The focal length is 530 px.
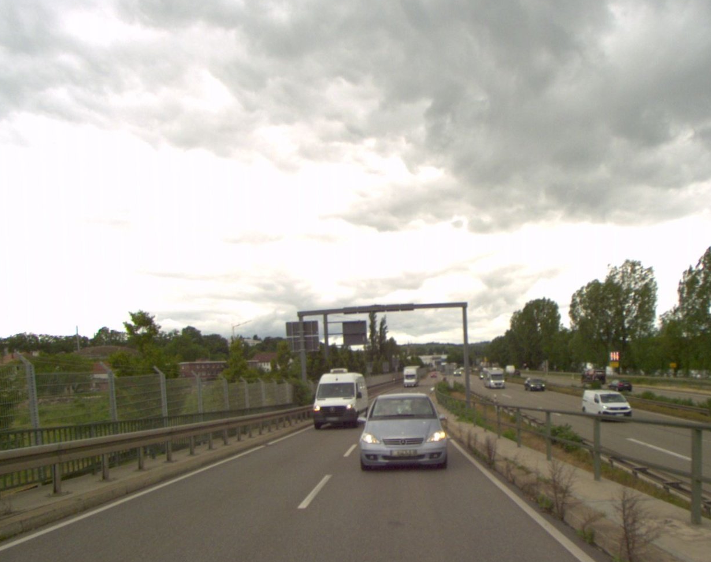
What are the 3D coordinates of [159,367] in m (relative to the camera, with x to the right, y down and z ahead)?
(-6.10, 2.75, 16.83)

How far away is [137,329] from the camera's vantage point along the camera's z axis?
16917 millimetres

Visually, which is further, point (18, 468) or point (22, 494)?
point (22, 494)

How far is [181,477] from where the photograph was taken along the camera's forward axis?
35.3 feet

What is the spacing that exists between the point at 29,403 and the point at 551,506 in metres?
8.57

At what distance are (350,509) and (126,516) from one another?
3339mm

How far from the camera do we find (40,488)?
845cm

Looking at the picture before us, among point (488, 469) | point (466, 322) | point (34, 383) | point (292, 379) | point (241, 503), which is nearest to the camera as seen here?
point (241, 503)

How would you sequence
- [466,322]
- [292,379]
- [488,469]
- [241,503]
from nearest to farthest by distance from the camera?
1. [241,503]
2. [488,469]
3. [292,379]
4. [466,322]

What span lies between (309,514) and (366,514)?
2.78 ft

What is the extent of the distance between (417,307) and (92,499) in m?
28.9

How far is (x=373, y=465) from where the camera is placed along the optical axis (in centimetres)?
967

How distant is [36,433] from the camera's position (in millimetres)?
9038

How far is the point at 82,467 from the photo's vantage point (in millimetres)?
9858

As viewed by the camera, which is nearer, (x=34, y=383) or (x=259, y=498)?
(x=259, y=498)

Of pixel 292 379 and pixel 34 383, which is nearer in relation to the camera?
pixel 34 383

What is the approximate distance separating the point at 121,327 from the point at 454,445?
10797mm

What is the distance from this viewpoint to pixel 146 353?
16817 millimetres

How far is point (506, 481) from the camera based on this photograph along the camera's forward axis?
8247mm

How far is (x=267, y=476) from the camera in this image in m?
10.8

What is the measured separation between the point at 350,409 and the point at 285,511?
15704 millimetres

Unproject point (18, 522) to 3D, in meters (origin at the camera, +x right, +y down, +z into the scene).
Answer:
(-4.48, 3.18, 6.78)

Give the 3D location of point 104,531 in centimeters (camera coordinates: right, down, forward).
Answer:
(-331, 327, 663)
